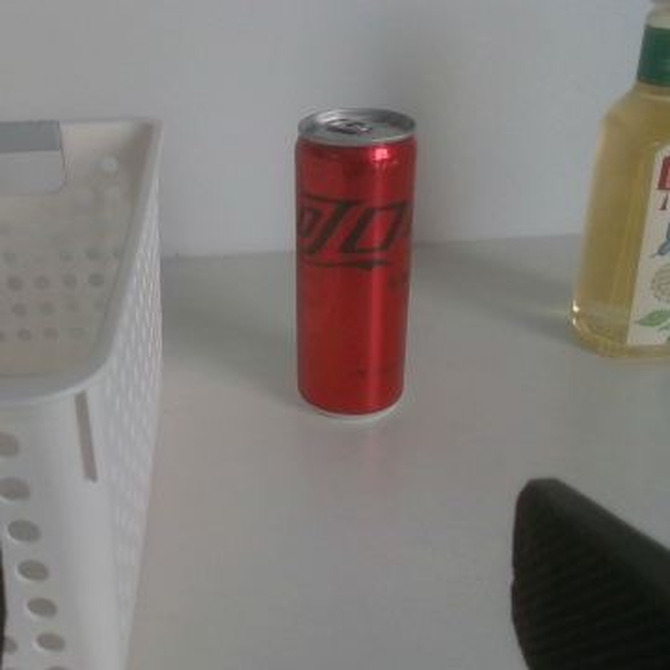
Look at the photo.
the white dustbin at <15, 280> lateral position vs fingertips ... left: 13.0 cm
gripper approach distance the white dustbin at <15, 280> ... 35.5 cm
